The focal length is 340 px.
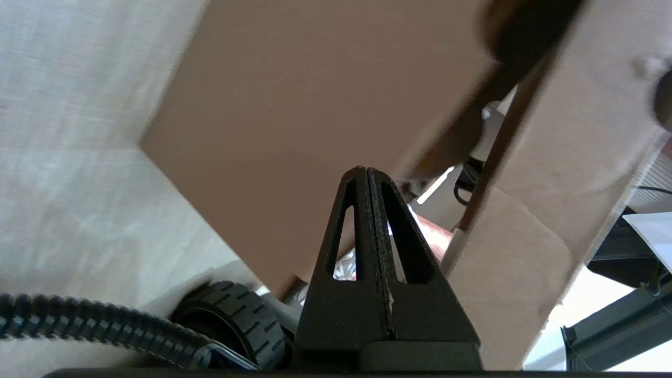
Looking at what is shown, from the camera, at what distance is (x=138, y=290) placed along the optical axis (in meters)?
0.304

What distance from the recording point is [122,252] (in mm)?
245

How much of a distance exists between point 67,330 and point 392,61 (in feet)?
0.643

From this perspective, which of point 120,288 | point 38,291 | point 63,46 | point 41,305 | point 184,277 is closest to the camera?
point 63,46

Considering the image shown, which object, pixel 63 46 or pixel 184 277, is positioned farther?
pixel 184 277

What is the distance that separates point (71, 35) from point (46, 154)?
56mm

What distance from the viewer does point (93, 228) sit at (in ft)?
0.671

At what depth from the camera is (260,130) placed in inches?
6.74

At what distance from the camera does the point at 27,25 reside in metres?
0.113

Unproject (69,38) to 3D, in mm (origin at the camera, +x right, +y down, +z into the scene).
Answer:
(-99, -58, 125)

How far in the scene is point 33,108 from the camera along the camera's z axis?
132 millimetres

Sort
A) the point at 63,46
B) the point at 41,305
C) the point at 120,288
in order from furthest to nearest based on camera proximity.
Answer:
the point at 120,288, the point at 41,305, the point at 63,46

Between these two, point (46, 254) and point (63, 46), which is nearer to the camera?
point (63, 46)

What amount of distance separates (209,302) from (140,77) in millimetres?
278

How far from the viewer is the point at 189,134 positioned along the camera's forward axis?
18.0 cm

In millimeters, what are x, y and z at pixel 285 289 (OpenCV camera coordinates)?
(-26, 50, 178)

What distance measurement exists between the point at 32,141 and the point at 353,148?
136mm

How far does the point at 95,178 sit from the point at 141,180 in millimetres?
31

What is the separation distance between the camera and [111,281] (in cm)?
26.0

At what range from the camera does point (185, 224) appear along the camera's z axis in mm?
292

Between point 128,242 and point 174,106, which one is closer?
point 174,106

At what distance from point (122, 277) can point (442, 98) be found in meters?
0.271

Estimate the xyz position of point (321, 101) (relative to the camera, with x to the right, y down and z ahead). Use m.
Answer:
(-0.007, -0.043, 0.160)
